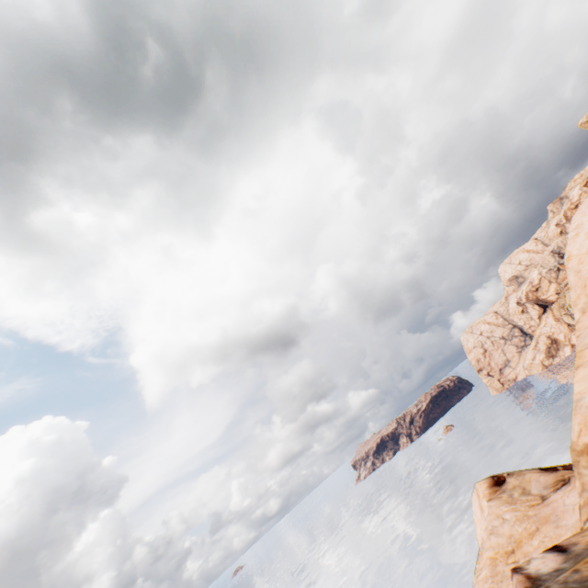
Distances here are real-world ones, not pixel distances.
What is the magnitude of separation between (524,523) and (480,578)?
330 centimetres

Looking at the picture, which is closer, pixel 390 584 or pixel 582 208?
pixel 582 208

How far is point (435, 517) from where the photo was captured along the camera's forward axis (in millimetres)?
72875

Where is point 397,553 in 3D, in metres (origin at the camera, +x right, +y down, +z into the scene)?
(25.25, 63.40, 71.81)

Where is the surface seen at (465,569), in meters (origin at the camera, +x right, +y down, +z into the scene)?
(28.79, 46.24, 49.41)

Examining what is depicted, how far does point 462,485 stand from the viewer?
77188 millimetres

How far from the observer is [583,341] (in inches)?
394

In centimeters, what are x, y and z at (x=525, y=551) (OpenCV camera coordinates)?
(985, 1099, 1254)

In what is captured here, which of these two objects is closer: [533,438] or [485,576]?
[485,576]

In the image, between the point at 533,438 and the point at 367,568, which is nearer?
the point at 533,438

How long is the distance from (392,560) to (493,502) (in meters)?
75.8

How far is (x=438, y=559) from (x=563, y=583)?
247ft

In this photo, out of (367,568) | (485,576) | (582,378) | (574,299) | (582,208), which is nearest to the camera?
(582,378)

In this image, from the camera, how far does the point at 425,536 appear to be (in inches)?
2709

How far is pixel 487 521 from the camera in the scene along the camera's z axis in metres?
15.8

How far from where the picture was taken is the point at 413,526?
77625mm

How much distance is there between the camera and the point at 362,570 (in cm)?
7831

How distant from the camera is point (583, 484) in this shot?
27.5ft

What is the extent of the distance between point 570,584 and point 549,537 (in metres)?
11.6

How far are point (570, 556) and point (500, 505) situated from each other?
566 inches

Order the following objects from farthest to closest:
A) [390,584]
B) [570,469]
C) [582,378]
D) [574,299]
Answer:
[390,584]
[570,469]
[574,299]
[582,378]

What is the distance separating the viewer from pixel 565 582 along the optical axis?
4.38 m

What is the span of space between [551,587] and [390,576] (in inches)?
3386
